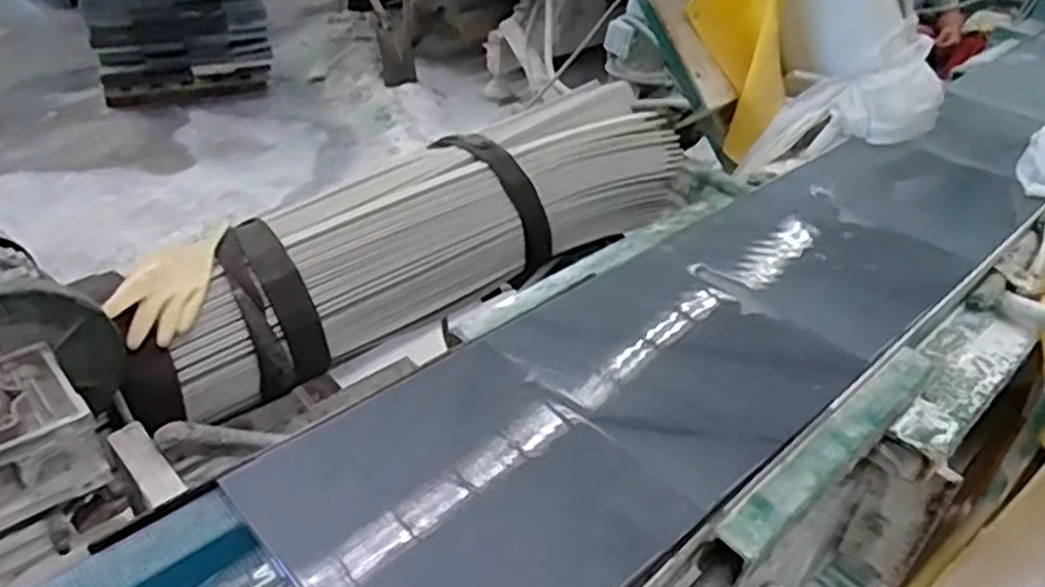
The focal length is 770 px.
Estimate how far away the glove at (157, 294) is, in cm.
98.3
